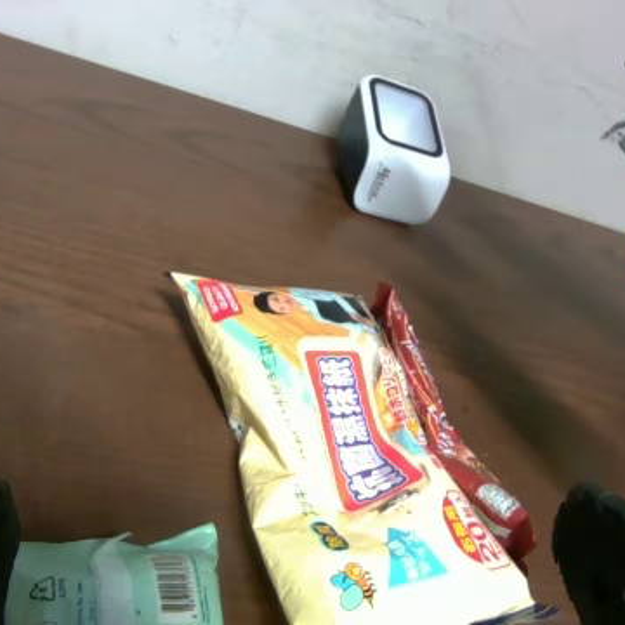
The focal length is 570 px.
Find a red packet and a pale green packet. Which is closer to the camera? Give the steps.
Red packet: pixel (500, 511), depth ≈ 27.6 cm
Pale green packet: pixel (84, 582), depth ≈ 19.0 cm
Compare the depths: 19.0 < 27.6
Answer: pale green packet
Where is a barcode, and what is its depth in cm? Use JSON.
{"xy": [172, 566], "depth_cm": 20.7}
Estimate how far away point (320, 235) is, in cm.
45.8
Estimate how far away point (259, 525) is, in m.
0.235
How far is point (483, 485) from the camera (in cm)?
28.5
